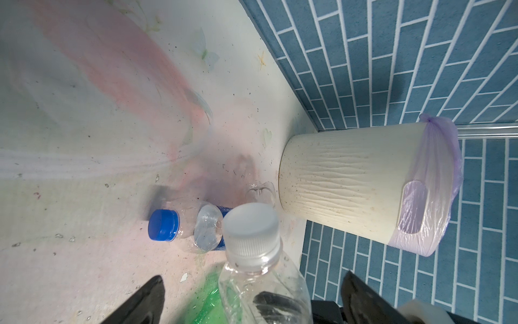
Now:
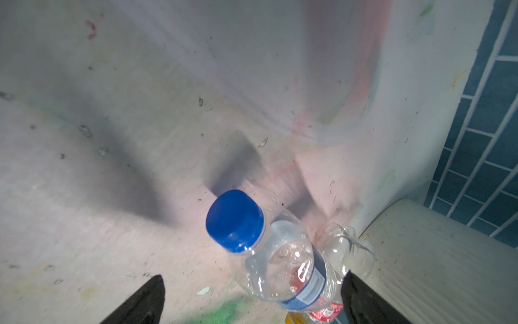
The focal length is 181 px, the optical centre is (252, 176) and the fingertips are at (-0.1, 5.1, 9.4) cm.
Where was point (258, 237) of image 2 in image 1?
[179, 224]
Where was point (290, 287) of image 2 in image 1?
[216, 235]
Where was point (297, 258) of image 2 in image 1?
[208, 218]
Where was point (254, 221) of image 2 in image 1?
[171, 218]
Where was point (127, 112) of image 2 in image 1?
[73, 214]
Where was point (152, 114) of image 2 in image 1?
[86, 207]
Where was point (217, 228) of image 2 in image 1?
[154, 233]
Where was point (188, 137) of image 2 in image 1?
[111, 204]
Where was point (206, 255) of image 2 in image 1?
[168, 255]
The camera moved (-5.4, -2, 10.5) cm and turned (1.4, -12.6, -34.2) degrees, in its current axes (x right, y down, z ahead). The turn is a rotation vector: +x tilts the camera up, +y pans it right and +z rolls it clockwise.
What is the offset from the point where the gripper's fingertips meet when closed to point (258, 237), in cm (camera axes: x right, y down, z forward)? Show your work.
Same point in image 1: (179, 224)
Lens distortion: small, but non-square pixels can throw off triangulation
Depth by eye ≈ 10.1 cm
Right of the camera ≈ 0.4 cm
Down from the camera ≈ 3.1 cm
Offset = (right, down, depth) - fingertips = (0.4, 3.1, 10.1) - (-0.1, 5.1, 9.4) = (0.5, -2.0, 0.7) cm
Would the fingertips close on that exact spot? maybe
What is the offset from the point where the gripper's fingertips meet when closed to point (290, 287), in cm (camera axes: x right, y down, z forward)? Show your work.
Same point in image 1: (216, 235)
Lens distortion: small
With the camera's turn undone = (216, 235) rotated by (-1.4, 12.6, 34.2) degrees = (227, 219)
Parallax in y = 219 - 287 = -68 px
Pixels from centre = 219 - 176 = 43 px
Depth = (focal length × move down - pixels from centre × move ahead) / parallax = (181 × (-2) - 43 × 10.5) / (-68) = (-362 - 451.5) / (-68) = -813.5 / (-68) = 12.0 cm
Right of the camera ≈ 2.6 cm
Down from the camera ≈ 6.8 cm
Offset = (right, down, depth) - fingertips = (2.6, 6.8, 12.0) - (-0.1, 5.1, 9.4) = (2.7, 1.7, 2.6) cm
Would the fingertips close on that exact spot? no
